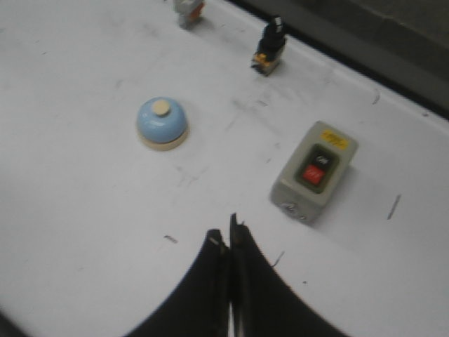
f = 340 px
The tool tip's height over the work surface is 248 millimetres.
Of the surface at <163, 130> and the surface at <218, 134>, the surface at <218, 134> is lower.
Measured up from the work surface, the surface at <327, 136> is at 52 millimetres.
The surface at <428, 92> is 21 millimetres above the work surface.
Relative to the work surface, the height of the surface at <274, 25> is 74 millimetres.
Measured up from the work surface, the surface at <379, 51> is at 46 millimetres.
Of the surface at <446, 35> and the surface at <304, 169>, the surface at <304, 169> is lower.
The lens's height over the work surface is 364 millimetres.
